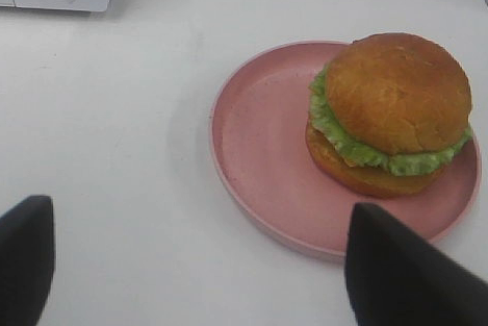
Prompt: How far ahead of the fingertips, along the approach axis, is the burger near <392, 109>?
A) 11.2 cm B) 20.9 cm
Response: B

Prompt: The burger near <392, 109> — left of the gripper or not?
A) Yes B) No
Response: B

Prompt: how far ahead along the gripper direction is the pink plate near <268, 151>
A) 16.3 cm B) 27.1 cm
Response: B

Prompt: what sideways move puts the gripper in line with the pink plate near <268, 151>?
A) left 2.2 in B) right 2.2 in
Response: B

